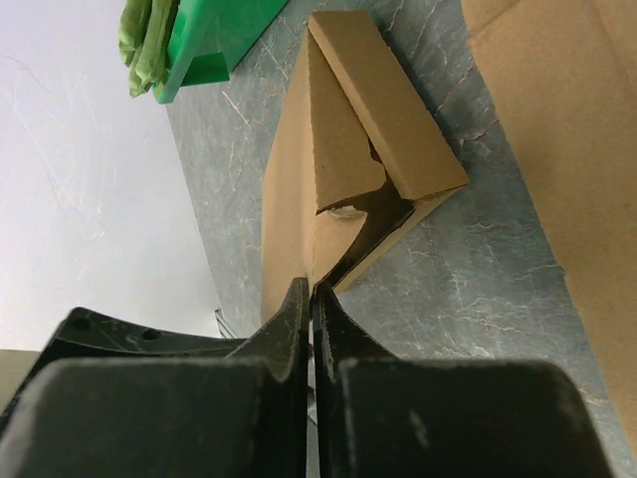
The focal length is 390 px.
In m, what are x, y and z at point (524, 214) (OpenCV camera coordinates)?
(0.066, -0.008, 0.123)

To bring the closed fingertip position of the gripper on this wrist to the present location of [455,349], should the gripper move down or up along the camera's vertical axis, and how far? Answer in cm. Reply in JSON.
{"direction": "down", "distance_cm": 3.0}

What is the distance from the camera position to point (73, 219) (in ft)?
2.19

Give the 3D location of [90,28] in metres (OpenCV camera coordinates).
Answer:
(-0.381, -0.355, 0.647)

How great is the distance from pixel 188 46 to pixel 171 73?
0.129 ft

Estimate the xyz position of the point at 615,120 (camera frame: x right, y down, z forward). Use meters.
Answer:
(0.071, -0.028, 0.091)

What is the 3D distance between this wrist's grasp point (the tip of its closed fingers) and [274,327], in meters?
0.05

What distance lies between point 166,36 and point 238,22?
0.04 m

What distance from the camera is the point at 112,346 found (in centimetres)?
18.9

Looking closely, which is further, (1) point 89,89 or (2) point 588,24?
(1) point 89,89

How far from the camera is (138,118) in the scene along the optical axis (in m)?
0.69

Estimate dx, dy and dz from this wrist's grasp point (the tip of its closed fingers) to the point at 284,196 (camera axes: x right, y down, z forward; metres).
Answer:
(-0.012, -0.037, 0.024)

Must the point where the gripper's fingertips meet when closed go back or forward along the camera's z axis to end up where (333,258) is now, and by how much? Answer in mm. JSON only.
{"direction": "back", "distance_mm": 27}

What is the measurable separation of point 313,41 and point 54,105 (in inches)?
26.56

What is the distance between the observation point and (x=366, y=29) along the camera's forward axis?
0.480ft

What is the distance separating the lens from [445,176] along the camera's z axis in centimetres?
12.4

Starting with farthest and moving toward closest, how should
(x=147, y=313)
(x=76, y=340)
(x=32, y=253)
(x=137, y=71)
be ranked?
(x=147, y=313)
(x=32, y=253)
(x=137, y=71)
(x=76, y=340)

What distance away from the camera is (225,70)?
0.953 feet

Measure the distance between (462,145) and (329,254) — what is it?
6.2 centimetres

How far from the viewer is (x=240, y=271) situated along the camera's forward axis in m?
0.50

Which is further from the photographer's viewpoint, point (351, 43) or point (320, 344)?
point (351, 43)

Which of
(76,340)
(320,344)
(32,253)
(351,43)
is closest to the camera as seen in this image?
(320,344)

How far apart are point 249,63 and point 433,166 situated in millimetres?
210

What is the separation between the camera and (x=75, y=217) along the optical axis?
26.25 inches

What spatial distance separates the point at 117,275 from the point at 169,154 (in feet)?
0.79

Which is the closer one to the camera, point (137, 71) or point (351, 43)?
point (351, 43)

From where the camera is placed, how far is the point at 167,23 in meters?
0.23
